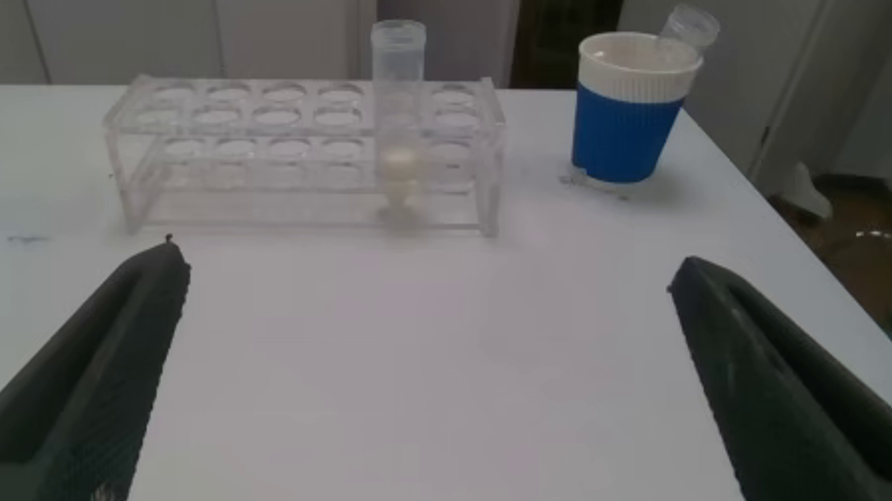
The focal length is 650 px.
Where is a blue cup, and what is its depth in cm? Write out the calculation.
Position in the image: (639, 66)
Opposite edges: (631, 182), (641, 34)
Size in the image = √((641 − 631)² + (182 − 34)²) = 148 px
Real size ≈ 10.2 cm
Depth = focal length × real size / size in the image = 650 × 10.2 / 148 = 44.8 cm
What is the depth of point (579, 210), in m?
0.438
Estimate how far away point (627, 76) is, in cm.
39.9
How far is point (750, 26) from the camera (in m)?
1.397
